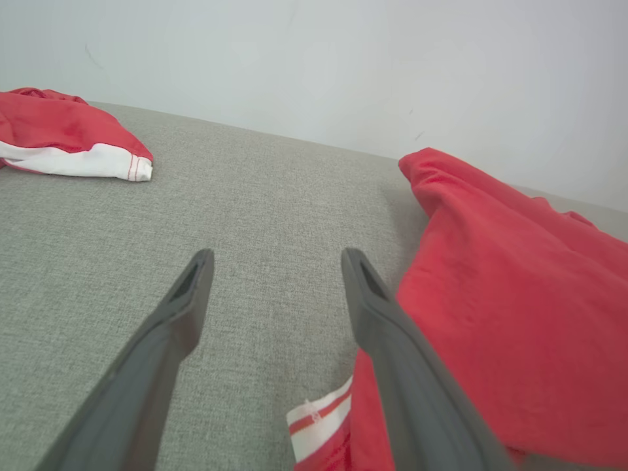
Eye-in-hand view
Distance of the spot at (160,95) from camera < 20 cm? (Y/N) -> N
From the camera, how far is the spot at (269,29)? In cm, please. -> 49.1
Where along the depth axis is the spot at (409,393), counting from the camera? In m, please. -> 0.065
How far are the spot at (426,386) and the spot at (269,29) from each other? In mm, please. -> 562
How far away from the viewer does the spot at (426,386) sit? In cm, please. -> 6.4
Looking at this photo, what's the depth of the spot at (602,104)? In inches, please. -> 23.4
